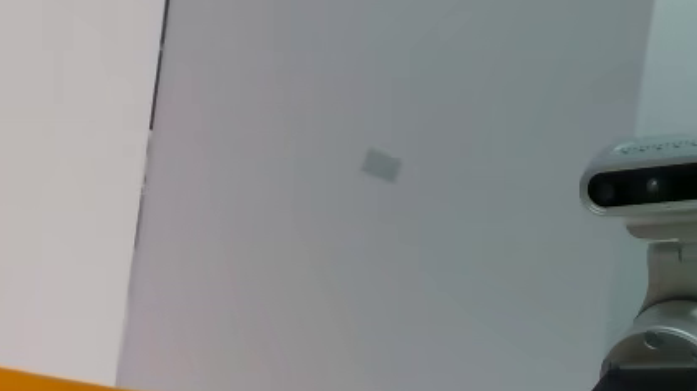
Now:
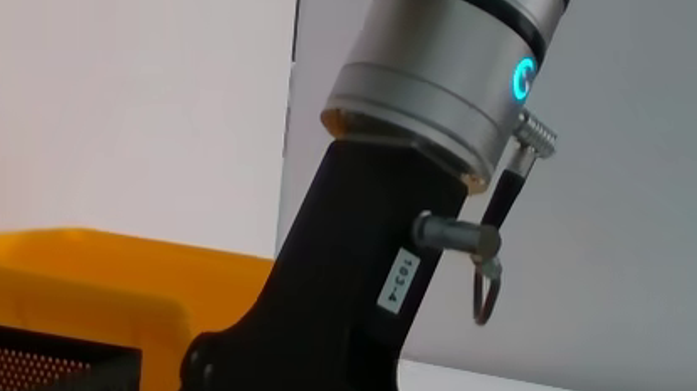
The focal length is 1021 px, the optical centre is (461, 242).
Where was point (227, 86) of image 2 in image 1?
[75, 180]
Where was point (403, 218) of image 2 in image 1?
moved
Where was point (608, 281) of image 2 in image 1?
[477, 386]
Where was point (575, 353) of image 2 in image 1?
out of view
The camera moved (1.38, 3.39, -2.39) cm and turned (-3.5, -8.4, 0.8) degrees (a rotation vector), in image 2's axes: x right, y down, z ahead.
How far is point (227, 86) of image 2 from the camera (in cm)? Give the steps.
Match in image 1: (75, 180)
Lens distortion: small
With the camera's turn undone = (75, 180) rotated by (3.5, 8.4, -0.8) degrees = (235, 125)
Disparity in y = 125 - 86 = 39 px
Pixels from centre = 125 - 242 = -117 px
Depth = (focal length * move down - pixels from centre * move ahead) / disparity = (1021 * 3.39 - (-117) * (-2.39)) / 39 = (3461.19 - 279.63) / 39 = 3181.56 / 39 = 81.6 cm
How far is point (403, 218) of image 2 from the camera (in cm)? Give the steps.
Match in image 1: it moved, so can't triangulate
Depth by eye ≈ 29.7 cm
